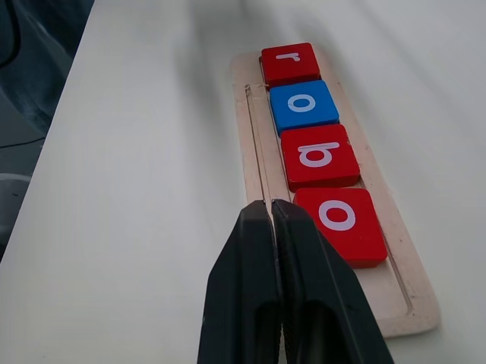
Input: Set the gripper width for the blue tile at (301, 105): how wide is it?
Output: About 31 millimeters, judging by the image.
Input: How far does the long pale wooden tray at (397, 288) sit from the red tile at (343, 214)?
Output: Somewhere around 33 millimeters.
